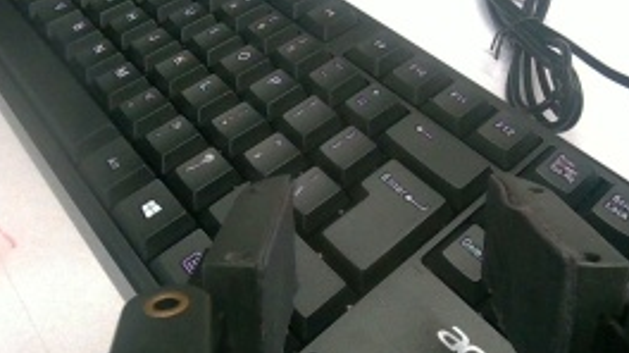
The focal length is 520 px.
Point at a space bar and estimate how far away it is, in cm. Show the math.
Position in the image: (77, 122)
Opposite edges: (19, 86), (57, 57)
Span in pixels = sqrt((57 - 19)^2 + (86 - 57)^2) = 48 px
True span: about 1.7 cm
Depth = focal length * true span / span in pixels = 520 * 1.7 / 48 = 18.4 cm
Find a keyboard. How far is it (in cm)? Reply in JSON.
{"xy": [196, 77], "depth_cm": 18.3}
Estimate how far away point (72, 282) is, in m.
0.157
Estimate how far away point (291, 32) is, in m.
0.196
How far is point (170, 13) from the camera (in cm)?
20.6
